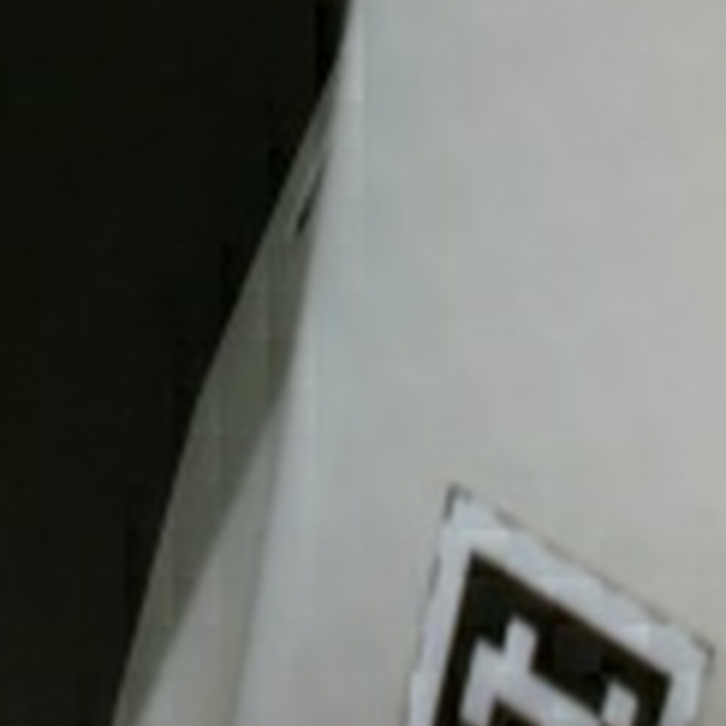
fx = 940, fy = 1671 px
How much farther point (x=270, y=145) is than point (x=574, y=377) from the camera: 169 millimeters.
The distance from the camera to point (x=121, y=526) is 269 millimeters.
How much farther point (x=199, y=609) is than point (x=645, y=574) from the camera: 44 millimeters.
